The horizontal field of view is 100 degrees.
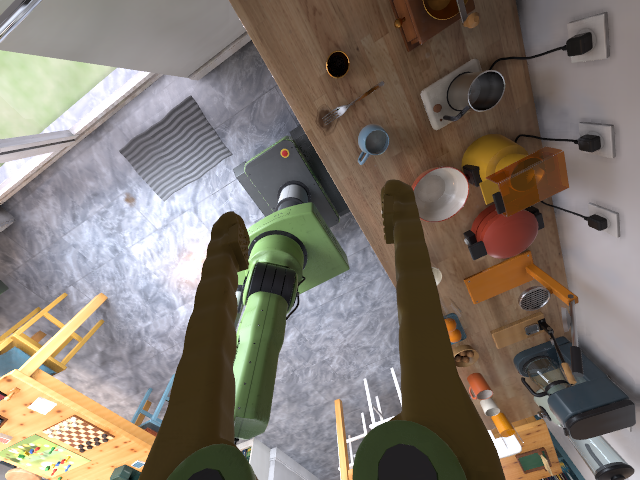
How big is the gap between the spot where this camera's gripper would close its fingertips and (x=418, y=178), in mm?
745

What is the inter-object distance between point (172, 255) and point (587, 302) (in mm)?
2355

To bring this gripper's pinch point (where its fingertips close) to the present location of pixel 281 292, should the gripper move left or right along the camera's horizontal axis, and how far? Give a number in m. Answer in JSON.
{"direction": "left", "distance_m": 0.097}

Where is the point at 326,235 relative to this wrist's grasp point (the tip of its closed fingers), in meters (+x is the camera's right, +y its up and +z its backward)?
(0.026, -0.001, -0.732)

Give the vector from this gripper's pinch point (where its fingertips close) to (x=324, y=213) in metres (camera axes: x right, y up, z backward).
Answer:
(0.032, 0.145, -1.480)

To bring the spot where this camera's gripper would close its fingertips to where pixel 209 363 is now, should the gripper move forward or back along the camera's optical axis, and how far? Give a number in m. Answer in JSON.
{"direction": "back", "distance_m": 0.099}

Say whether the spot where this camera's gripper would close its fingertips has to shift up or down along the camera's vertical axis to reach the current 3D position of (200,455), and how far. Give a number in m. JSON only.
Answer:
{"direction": "down", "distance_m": 0.058}

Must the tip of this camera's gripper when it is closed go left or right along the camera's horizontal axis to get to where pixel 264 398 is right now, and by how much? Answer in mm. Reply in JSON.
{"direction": "left", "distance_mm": 98}

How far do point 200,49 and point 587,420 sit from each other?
2.161 m

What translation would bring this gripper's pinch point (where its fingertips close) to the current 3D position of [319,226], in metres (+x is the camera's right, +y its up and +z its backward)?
(0.003, 0.028, -0.716)

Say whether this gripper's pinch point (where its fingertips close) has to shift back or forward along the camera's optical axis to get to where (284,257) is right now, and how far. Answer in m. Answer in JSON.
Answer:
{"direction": "forward", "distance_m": 0.636}

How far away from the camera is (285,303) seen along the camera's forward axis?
0.710 m

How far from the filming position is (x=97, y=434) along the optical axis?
69.05 inches

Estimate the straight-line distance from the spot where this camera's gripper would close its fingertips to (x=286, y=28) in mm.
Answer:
740

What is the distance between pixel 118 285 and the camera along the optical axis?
2.134m

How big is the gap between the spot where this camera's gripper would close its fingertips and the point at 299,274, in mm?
682

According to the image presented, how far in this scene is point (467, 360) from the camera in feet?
4.169

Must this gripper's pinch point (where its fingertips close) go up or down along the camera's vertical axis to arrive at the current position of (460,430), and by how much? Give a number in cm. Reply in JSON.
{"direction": "down", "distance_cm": 5.1}

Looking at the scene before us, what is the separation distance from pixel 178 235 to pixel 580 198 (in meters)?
2.130

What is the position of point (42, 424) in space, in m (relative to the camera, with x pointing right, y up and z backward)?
(-1.739, -1.156, -1.702)
